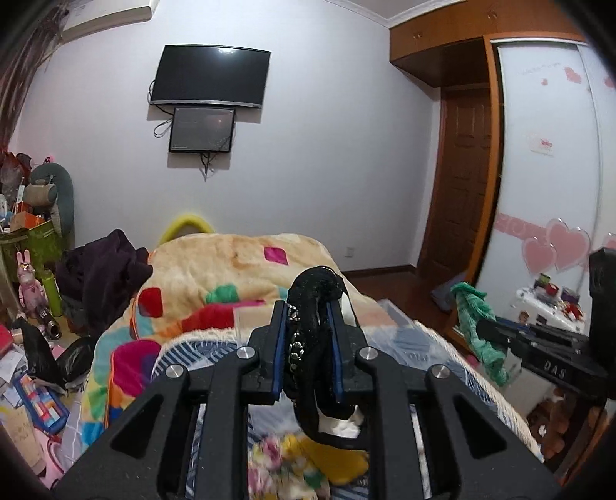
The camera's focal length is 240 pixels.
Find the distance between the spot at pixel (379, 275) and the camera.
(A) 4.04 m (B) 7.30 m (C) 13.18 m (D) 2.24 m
(D) 2.24 m
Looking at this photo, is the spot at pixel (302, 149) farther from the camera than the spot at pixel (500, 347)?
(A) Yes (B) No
(A) Yes
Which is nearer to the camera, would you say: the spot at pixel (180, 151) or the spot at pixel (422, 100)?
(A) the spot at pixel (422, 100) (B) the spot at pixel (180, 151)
(B) the spot at pixel (180, 151)
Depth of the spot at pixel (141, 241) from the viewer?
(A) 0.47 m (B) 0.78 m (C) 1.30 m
(C) 1.30 m
